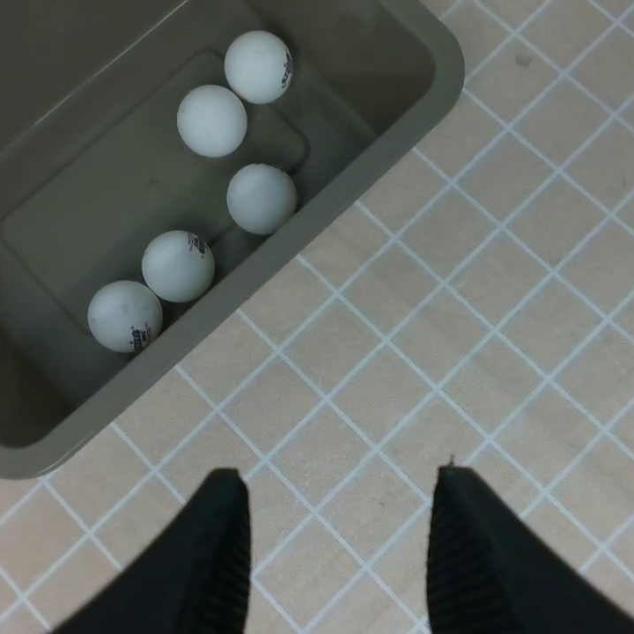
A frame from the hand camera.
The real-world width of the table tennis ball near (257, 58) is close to 4.0 cm.
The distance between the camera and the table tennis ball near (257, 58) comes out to 45.1 cm.
